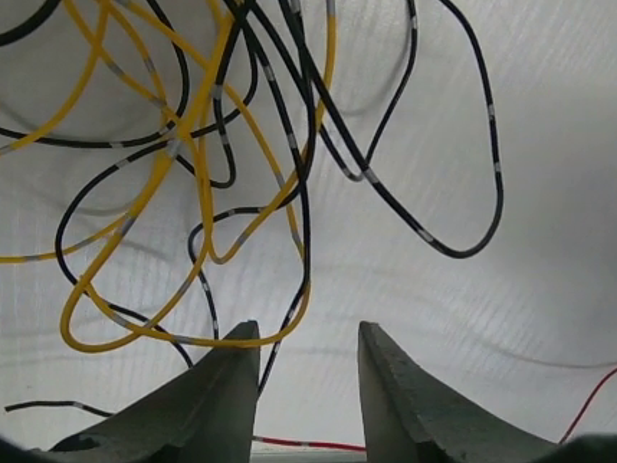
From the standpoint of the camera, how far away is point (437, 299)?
0.637 ft

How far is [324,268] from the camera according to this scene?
6.86 inches

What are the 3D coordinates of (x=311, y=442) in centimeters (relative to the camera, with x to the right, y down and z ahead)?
(0.1, 8.6, 22.5)

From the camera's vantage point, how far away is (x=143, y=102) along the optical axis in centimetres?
13.3

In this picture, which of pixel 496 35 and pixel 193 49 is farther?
pixel 496 35

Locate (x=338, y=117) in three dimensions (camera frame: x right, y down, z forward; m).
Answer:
(0.007, -0.027, 0.137)

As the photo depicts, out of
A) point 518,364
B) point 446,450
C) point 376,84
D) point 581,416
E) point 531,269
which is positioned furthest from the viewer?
point 581,416

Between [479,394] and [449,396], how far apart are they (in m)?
0.156

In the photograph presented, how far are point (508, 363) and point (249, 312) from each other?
0.114 metres

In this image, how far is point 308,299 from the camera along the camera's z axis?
6.96 inches

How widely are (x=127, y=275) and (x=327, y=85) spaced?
0.076 metres

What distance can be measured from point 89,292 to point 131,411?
0.078m

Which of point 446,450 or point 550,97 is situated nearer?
point 446,450

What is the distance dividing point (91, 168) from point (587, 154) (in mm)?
143

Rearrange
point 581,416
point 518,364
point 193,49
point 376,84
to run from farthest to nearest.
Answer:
point 581,416 > point 518,364 > point 376,84 > point 193,49

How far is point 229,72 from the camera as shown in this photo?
13.3cm

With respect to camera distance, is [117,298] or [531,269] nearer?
[117,298]

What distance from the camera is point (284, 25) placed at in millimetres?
131

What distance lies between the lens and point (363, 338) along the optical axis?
13.4cm

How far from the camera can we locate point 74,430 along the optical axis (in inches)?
7.40

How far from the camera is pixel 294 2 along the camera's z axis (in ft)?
0.411

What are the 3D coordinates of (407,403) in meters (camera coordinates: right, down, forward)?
(0.016, 0.027, 0.088)

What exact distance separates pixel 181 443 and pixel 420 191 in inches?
4.54
